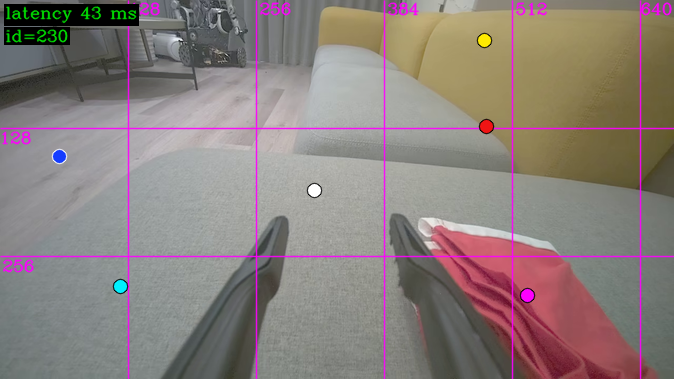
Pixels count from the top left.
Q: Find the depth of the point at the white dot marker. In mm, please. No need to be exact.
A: roughly 327 millimetres
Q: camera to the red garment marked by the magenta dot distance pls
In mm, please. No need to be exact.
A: roughly 157 millimetres
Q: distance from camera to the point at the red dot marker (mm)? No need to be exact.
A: roughly 826 millimetres
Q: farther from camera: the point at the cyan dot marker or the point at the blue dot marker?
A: the point at the blue dot marker
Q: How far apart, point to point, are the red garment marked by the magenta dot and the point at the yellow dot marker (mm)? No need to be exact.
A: roughly 1047 millimetres
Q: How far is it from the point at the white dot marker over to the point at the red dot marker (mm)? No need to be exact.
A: roughly 753 millimetres
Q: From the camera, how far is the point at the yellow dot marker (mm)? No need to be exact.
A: roughly 888 millimetres
